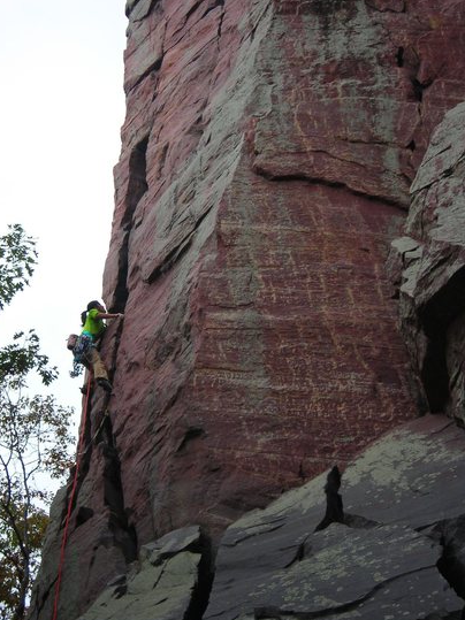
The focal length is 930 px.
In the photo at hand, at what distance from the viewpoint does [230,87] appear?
15.7 metres

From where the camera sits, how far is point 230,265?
1259 cm

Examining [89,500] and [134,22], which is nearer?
[89,500]

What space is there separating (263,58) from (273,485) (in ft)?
24.7

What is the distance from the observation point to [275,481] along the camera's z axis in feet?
34.9

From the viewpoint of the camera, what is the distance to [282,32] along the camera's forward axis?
50.3 ft

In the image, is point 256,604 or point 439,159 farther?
point 439,159

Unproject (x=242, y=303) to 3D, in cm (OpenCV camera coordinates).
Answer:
(13, -9, 1221)

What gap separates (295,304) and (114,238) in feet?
20.7

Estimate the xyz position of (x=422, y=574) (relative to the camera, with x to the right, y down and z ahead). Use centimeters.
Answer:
(154, 215, 751)

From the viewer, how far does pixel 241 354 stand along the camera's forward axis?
11722 millimetres

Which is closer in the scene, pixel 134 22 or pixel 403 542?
pixel 403 542

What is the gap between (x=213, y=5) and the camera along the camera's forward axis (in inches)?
741

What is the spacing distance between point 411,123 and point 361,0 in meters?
2.99

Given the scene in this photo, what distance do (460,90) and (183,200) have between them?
15.4 ft

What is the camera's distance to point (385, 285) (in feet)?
40.5

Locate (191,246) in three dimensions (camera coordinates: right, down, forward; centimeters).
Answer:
(-61, -94, 1384)

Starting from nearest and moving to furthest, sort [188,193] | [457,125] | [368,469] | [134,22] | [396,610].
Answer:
[396,610]
[368,469]
[457,125]
[188,193]
[134,22]

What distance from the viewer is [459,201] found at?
10.5m

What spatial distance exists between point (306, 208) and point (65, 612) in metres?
6.26

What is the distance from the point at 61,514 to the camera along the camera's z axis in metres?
13.6

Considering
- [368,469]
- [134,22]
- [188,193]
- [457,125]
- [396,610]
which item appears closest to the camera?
[396,610]

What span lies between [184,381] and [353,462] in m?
2.57
